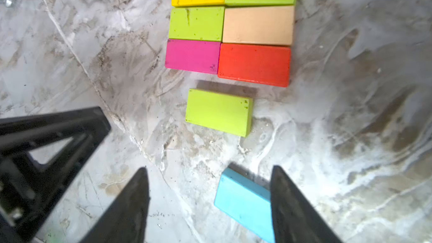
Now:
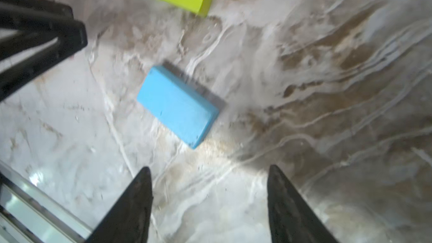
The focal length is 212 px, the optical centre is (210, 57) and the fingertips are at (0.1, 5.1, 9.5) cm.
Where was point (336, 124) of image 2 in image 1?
[406, 205]
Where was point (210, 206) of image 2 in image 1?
out of view
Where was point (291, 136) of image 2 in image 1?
[366, 221]
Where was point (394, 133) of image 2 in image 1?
out of view
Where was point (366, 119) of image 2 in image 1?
out of view
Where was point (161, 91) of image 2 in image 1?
[235, 194]
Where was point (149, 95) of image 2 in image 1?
[225, 200]
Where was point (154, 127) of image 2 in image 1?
[233, 226]
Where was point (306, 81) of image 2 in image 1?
[364, 167]
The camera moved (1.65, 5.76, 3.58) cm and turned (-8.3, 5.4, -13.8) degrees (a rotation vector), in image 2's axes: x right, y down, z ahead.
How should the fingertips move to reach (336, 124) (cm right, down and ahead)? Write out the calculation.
Match in image 1: (406, 205)
Lens distortion: small
Without the rotation = (406, 205) rotated by (8.3, -5.4, 13.8) degrees = (327, 188)
Shift in y = 188 - 124 = 64 px
Pixels from centre = 188 - 57 = 131 px
Depth = (focal length * move down - pixels from centre * move ahead) / shift = (212 * 5.76 - 131 * 3.58) / 64 = (1221.12 - 468.98) / 64 = 752.14 / 64 = 11.8 cm
Right of the camera ≈ 7.1 cm
Down from the camera ≈ 3.5 cm
Offset = (right, down, depth) - fingertips = (7.1, 3.5, 11.8) - (0.1, 5.1, 9.5) = (7.0, -1.6, 2.3) cm
Is that point where the fingertips would close? no
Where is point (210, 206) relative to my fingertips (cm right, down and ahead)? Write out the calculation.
Match in image 1: out of view, so can't triangulate
Depth by eye ≈ 15.1 cm
Right of the camera ≈ 0.0 cm
Down from the camera ≈ 9.9 cm
Offset = (right, down, depth) - fingertips = (0.0, 9.9, 15.1) - (0.1, 5.1, 9.5) = (-0.1, 4.8, 5.6) cm
Is that point where the fingertips would close? no
